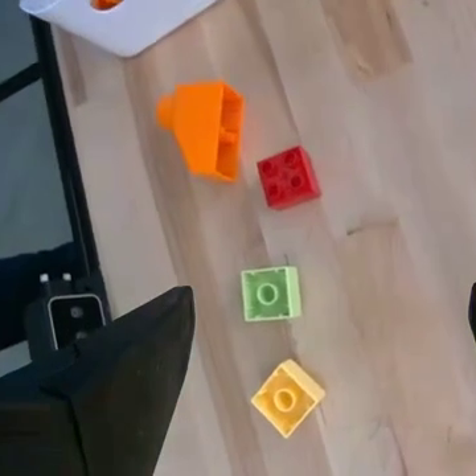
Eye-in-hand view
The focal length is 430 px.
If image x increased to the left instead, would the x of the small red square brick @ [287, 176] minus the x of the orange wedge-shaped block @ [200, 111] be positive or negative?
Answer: Negative.
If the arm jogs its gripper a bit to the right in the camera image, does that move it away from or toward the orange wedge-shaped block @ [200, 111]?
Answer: Away from.
